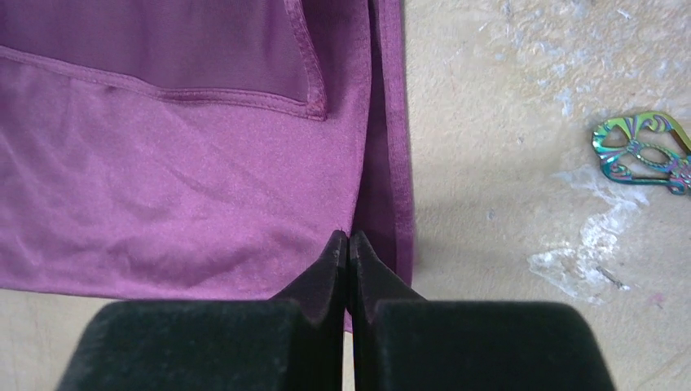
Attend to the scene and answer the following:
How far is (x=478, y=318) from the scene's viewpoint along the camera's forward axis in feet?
0.107

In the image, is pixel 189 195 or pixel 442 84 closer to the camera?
pixel 442 84

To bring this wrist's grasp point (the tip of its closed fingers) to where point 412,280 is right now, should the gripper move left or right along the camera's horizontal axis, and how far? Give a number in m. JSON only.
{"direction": "right", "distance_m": 0.030}

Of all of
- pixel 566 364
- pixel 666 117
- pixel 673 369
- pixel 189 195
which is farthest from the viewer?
pixel 189 195

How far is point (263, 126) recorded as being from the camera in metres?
0.168

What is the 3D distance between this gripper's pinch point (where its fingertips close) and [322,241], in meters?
0.028

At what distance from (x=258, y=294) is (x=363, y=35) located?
0.466 ft

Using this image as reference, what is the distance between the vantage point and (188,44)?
0.163m

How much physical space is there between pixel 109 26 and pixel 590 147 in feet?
0.731

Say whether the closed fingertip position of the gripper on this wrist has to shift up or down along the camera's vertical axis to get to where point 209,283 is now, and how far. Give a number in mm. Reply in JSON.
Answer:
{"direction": "down", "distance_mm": 32}

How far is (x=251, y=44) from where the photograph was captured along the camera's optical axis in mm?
153

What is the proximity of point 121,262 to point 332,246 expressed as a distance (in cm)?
17.6

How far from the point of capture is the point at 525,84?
129 mm

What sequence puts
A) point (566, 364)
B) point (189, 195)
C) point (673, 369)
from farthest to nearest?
point (189, 195) → point (673, 369) → point (566, 364)

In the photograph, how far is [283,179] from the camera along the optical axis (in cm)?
17.2

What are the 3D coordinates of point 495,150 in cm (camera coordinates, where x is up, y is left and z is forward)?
(2.0, -5.6, 13.9)

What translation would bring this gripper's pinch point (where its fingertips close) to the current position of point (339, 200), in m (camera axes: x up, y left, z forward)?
(0.015, 0.004, 0.015)

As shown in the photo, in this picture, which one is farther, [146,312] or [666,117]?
[666,117]

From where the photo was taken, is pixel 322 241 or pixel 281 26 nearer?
pixel 281 26

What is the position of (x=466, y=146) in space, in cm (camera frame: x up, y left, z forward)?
(2.2, -4.6, 14.2)

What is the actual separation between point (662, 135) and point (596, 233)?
4.0cm

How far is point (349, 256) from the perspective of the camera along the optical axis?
0.113 metres

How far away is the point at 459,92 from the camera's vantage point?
0.447ft

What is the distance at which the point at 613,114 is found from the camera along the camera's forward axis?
123mm

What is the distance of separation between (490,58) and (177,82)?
0.470 ft

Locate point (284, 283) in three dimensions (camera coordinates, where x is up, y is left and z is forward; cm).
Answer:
(-4.4, 3.6, 18.9)

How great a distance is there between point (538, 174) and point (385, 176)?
0.061m
